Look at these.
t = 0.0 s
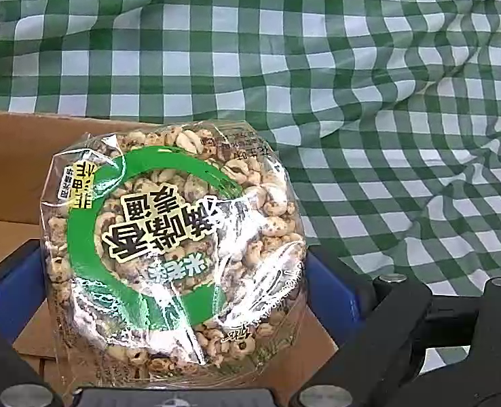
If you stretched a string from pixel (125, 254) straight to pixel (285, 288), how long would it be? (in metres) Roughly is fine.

0.04 meters.

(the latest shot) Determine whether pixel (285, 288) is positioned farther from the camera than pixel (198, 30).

No.

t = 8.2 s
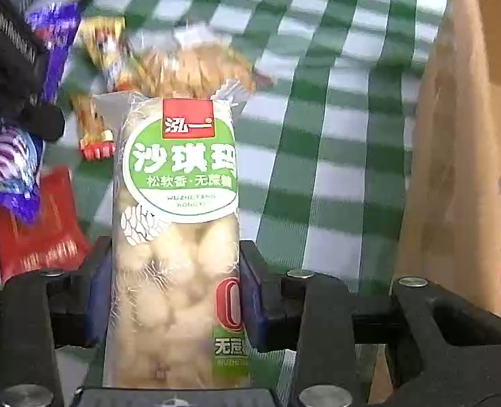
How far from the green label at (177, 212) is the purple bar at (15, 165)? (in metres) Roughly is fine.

0.13 meters.

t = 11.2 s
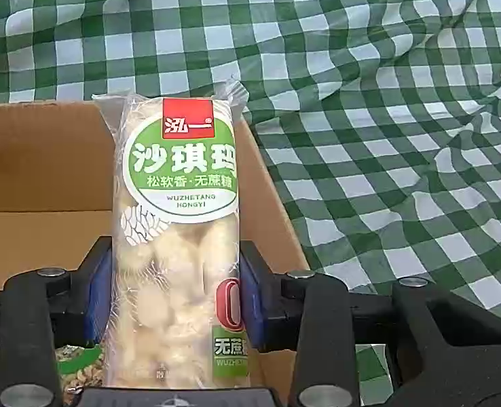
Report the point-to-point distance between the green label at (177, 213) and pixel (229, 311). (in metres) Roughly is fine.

0.03 meters.

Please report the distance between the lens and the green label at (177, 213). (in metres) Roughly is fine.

0.13 meters.

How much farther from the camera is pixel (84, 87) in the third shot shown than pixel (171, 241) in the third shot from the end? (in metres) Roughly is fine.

0.44 meters.

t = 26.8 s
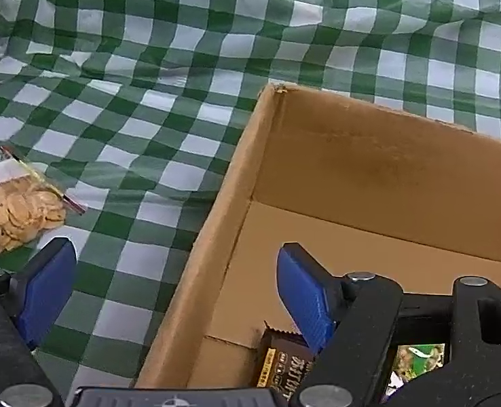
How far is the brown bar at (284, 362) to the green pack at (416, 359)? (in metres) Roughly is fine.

0.07 meters.

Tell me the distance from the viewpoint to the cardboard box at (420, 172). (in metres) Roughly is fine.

0.35 meters.

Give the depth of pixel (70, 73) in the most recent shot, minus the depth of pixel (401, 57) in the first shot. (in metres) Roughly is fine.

-0.12 meters.

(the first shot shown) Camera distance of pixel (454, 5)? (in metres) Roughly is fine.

0.68 meters.

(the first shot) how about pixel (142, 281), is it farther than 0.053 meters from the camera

Yes.

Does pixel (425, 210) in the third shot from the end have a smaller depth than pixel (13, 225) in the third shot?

Yes.

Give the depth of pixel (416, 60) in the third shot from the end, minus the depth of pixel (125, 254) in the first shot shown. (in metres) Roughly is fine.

0.29 meters.

